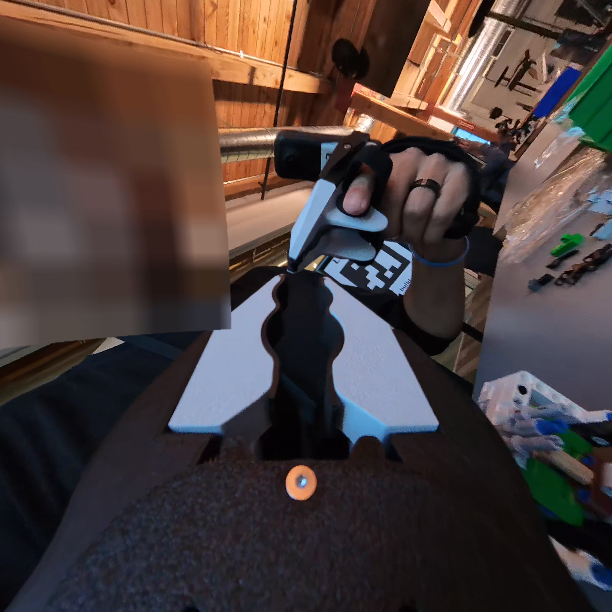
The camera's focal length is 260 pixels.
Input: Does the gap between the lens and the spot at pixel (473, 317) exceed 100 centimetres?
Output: Yes
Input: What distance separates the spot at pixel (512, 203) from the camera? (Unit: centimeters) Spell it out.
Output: Seventy-seven centimetres
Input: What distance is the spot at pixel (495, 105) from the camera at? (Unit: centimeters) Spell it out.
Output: Four hundred eighty-seven centimetres
